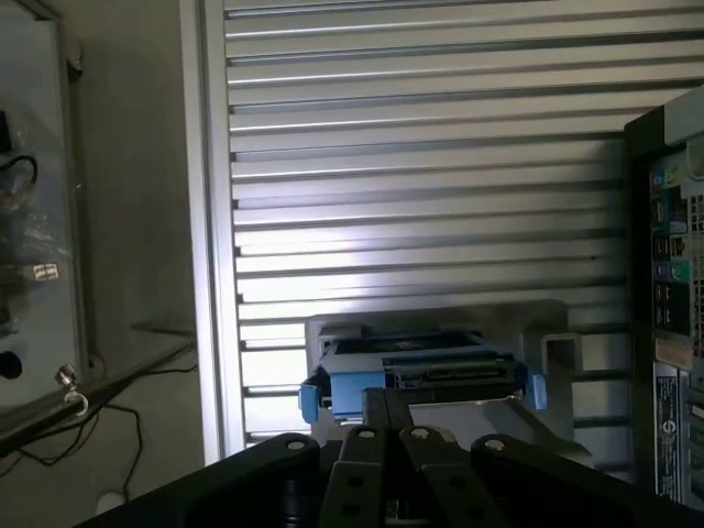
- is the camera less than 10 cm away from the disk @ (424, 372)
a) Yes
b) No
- b
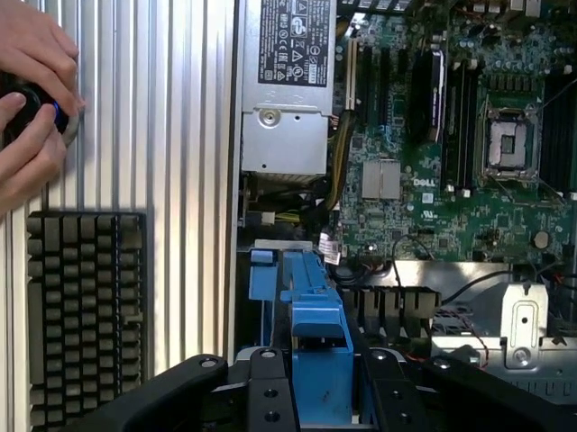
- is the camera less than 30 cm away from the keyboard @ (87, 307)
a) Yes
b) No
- b
